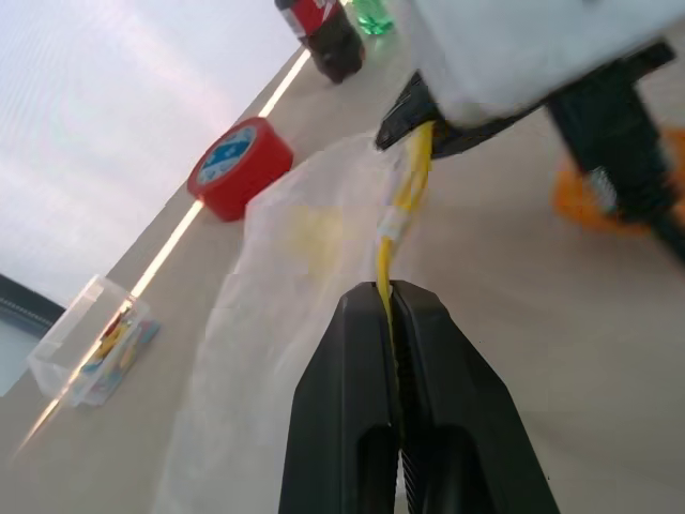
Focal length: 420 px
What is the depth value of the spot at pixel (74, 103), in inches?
25.7 in
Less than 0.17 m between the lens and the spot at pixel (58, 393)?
no
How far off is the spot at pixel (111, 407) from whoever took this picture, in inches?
14.7 in
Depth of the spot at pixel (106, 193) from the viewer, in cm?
71.8 cm
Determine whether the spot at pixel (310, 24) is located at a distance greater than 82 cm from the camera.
no
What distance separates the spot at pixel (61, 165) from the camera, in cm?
66.4 cm
